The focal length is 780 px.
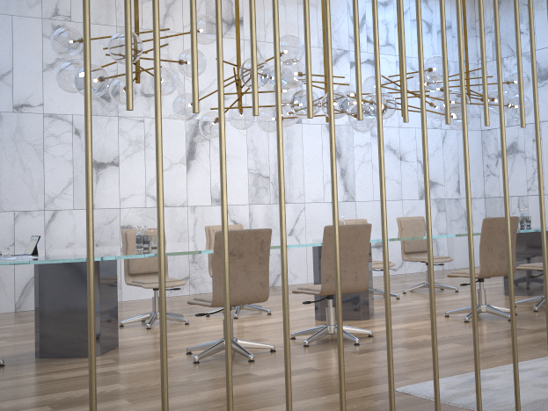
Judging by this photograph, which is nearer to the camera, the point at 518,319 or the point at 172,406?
the point at 172,406

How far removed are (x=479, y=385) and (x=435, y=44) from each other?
36.8ft

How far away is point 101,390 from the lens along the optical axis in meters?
5.21

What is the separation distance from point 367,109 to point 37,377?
12.5 feet

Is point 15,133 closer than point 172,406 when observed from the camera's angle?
No

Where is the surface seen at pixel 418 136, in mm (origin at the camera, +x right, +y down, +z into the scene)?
(2518, -1205, 13480)

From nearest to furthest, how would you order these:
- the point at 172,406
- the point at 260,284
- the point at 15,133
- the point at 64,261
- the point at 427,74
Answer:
the point at 172,406 < the point at 64,261 < the point at 260,284 < the point at 427,74 < the point at 15,133

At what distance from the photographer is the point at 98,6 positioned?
10.5 m

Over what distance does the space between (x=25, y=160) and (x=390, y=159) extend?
6.03 metres

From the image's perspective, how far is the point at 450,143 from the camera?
13.9 m

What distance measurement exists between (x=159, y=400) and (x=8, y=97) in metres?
6.26

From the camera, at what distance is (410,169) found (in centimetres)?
1337

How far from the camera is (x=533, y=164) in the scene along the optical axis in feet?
43.6

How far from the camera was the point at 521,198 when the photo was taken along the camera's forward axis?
13.6m

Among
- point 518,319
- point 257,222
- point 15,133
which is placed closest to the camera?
point 518,319

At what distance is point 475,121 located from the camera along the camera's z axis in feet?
46.7

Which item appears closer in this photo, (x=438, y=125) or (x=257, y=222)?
(x=257, y=222)

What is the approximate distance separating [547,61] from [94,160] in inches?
302

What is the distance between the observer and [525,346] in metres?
6.10

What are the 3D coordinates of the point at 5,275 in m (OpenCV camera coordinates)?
(-3.31, 0.86, 9.86)

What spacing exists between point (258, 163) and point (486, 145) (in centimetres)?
483

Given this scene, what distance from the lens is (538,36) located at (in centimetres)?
1309

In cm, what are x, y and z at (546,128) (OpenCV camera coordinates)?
(463, -130, 1303)
